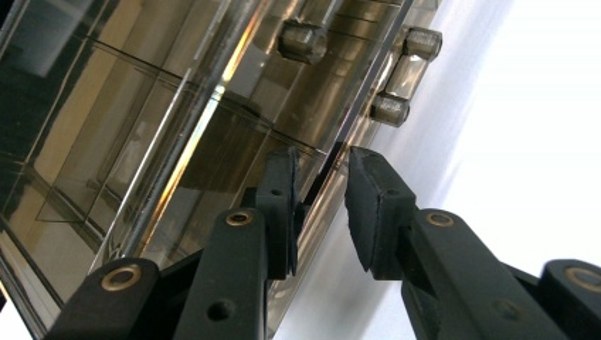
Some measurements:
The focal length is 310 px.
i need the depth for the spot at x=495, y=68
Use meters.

It's 0.147 meters away.

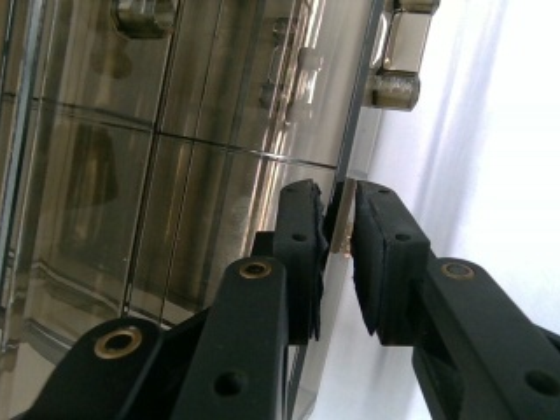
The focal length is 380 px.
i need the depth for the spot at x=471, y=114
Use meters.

It's 0.136 meters away.

